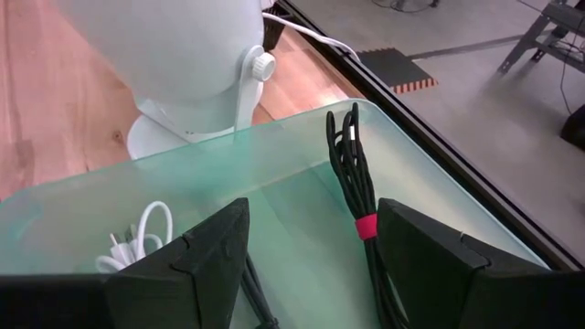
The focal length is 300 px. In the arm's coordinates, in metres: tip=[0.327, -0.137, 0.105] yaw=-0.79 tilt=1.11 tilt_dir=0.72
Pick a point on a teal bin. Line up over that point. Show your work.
Teal bin: pixel (273, 156)
Where the gripper would land: (283, 310)
Error right in the picture ≈ -0.014 m
Error up in the picture ≈ 0.111 m
Picture right, in the arm's axes = (cos(yaw), sin(yaw)) = (cos(-0.79), sin(-0.79)) = (0.704, -0.710)
Picture up, in the arm's axes = (-sin(yaw), cos(yaw)) = (0.710, 0.704)
Move = error right × picture right + error up × picture up = -0.014 × (0.704, -0.710) + 0.111 × (0.710, 0.704) = (0.069, 0.088) m
Target = tip + move = (0.327, -0.137) + (0.069, 0.088) = (0.396, -0.049) m
Length of the move = √(0.069² + 0.088²) = 0.112 m
Lined up before the move (within 0.02 m)? 0.112 ≥ 0.02, so no
